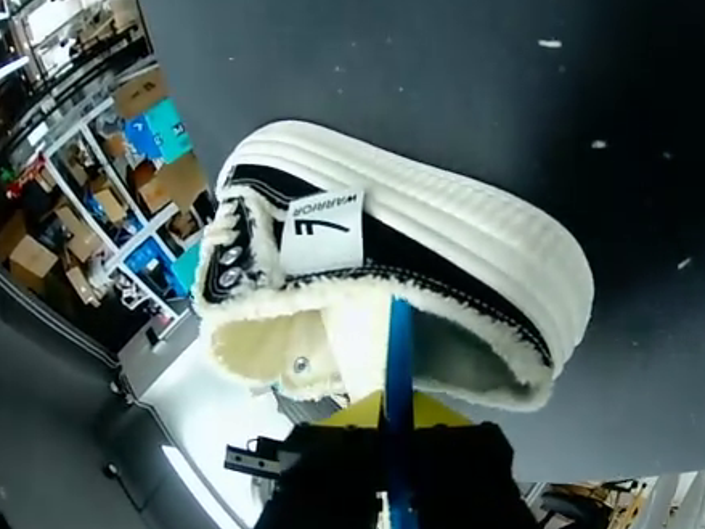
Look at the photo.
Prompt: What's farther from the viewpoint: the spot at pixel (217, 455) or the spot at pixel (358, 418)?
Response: the spot at pixel (217, 455)

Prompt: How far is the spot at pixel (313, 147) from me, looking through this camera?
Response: around 16 cm

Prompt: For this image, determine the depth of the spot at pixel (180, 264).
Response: around 56 cm

